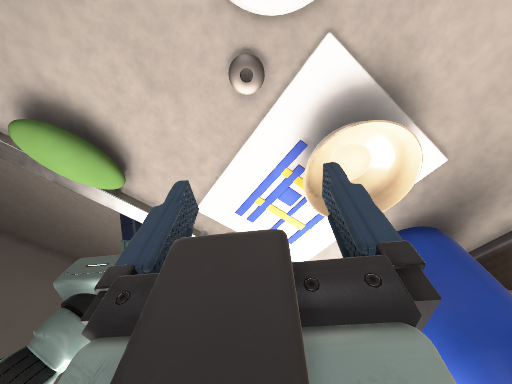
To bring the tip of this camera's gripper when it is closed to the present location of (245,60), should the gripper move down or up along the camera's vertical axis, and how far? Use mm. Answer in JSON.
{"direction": "up", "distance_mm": 150}

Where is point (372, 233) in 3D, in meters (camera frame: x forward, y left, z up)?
(0.089, -0.048, -0.017)

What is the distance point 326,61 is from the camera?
252mm

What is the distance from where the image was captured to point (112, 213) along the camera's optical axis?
138.7 cm

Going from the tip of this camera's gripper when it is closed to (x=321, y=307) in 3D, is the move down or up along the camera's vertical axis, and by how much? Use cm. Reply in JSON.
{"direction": "down", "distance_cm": 3.5}

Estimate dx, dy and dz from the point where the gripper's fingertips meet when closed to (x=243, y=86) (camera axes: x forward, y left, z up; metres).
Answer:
(0.106, 0.016, 0.127)

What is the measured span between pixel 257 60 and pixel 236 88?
3.9 cm

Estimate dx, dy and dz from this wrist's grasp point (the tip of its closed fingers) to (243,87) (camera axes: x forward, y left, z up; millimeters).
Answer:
(107, 16, 126)

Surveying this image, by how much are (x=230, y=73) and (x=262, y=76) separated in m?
0.039

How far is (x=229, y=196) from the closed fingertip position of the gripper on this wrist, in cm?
21.2

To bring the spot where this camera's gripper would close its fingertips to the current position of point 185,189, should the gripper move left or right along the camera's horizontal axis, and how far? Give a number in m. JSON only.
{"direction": "left", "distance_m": 0.049}

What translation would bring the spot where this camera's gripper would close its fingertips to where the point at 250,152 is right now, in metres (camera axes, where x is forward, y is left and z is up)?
(0.160, 0.008, 0.056)

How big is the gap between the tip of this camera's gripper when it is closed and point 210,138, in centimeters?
18.4

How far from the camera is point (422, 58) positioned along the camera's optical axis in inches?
9.98

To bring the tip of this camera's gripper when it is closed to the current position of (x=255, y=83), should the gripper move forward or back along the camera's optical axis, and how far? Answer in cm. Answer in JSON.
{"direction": "forward", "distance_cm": 10.4}

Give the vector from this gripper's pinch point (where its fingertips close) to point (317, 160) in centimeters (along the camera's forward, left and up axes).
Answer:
(14.9, -8.8, 4.2)

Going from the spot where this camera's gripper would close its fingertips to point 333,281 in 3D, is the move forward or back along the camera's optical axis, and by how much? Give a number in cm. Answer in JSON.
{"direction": "back", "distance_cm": 9.4}

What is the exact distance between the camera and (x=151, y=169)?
1.128 feet

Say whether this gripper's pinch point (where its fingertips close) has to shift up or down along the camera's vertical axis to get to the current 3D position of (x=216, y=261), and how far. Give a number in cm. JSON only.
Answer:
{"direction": "down", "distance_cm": 1.9}

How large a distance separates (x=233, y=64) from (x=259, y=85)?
0.125ft
